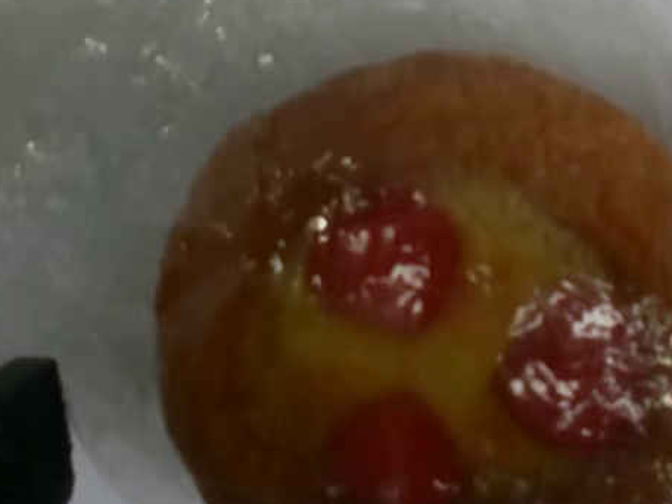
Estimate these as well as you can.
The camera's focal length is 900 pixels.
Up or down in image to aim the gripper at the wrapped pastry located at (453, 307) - Up
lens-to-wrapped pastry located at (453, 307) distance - 10.7 cm
